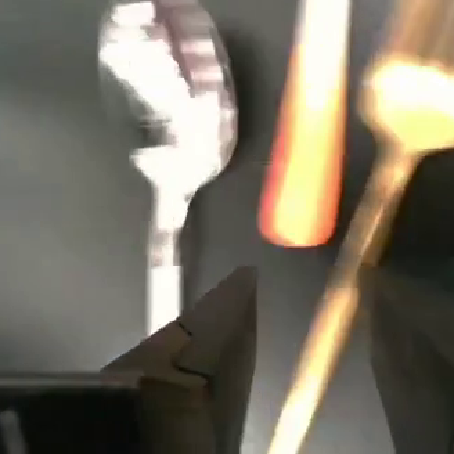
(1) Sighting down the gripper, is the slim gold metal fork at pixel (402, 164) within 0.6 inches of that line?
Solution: No
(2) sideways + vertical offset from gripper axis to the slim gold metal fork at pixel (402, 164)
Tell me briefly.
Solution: Go 23 millimeters right and 26 millimeters up.
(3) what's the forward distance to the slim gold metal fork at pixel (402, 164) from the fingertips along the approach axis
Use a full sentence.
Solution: Only counting the approach direction, the slim gold metal fork at pixel (402, 164) is forward of the fingertip plane by 13 millimeters.
